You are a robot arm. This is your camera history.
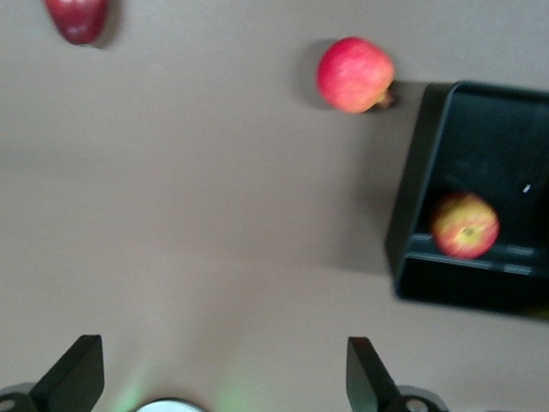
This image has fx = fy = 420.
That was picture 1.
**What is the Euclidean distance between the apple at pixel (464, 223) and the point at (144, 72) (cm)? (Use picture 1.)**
40.9

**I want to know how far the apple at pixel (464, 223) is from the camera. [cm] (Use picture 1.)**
47.2

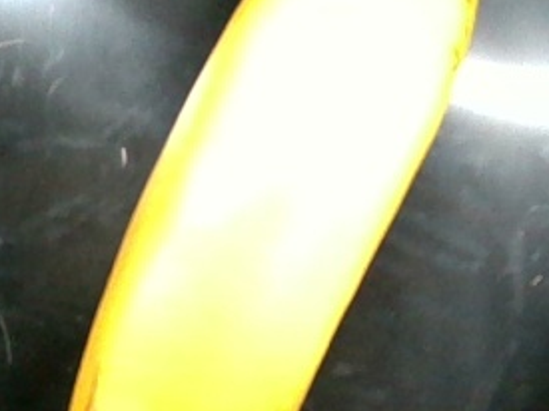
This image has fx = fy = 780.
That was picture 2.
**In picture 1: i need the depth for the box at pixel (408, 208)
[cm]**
46.3

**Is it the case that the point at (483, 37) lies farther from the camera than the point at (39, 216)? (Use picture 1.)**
No

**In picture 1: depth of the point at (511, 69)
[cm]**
47.6

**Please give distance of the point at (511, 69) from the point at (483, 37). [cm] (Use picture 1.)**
5.1

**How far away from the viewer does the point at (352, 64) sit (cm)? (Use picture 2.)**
11.6

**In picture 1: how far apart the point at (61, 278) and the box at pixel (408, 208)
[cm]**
49.7

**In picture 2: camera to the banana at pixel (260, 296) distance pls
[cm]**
11.5

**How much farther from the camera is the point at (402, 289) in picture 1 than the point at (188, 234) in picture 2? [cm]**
37.4

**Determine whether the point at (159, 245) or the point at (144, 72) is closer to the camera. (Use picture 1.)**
point at (144, 72)

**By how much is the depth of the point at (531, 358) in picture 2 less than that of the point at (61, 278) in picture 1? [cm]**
44.6

